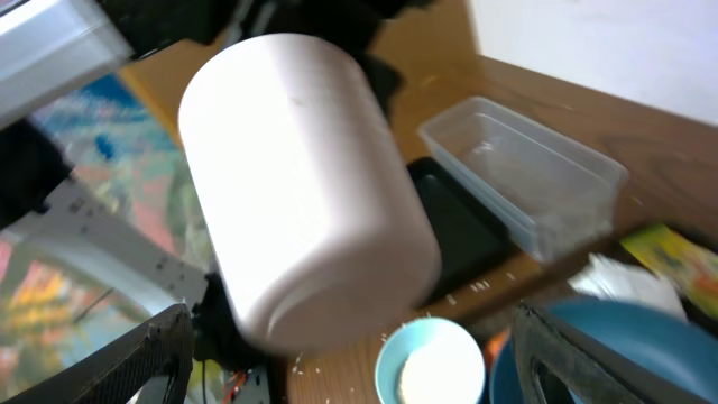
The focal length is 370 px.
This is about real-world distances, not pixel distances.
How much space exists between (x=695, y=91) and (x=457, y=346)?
51.5cm

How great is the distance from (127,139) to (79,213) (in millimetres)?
693

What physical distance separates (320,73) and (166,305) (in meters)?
0.403

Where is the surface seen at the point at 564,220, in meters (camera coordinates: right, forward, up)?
(0.248, 0.428, -0.024)

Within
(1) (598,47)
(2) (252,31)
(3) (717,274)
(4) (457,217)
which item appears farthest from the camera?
(1) (598,47)

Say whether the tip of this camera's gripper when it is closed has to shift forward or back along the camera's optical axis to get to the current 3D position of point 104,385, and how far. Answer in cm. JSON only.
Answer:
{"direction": "back", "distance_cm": 3.7}

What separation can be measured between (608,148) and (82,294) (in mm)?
1310

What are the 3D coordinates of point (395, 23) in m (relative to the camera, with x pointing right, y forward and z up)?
(0.101, 0.916, 0.448)

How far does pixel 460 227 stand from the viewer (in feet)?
1.909

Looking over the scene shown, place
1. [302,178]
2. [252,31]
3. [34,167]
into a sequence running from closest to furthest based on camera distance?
1. [302,178]
2. [252,31]
3. [34,167]

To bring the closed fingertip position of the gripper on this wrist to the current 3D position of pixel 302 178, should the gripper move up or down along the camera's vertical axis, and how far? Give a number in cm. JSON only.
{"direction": "up", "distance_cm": 4.1}

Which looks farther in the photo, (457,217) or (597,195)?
(457,217)

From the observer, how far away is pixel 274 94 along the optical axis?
0.110 meters

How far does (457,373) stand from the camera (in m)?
0.406

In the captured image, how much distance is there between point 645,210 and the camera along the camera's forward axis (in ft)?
1.557

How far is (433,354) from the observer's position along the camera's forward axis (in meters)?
0.438

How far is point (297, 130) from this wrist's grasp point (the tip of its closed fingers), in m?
0.058

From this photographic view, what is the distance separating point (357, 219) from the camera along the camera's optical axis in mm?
92

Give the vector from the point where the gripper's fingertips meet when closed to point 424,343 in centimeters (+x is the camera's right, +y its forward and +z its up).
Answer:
(8.5, 35.1, -14.1)

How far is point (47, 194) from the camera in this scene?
1.117 feet

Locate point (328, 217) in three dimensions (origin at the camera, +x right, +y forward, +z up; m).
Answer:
(-0.007, 0.092, -0.004)

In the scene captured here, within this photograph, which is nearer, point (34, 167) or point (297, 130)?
point (297, 130)

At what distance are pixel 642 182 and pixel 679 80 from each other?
178mm

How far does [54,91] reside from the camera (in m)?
0.253

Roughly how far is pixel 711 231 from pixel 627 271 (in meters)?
0.115

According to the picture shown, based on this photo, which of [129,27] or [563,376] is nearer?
[563,376]

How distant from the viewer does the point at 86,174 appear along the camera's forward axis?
0.959 meters
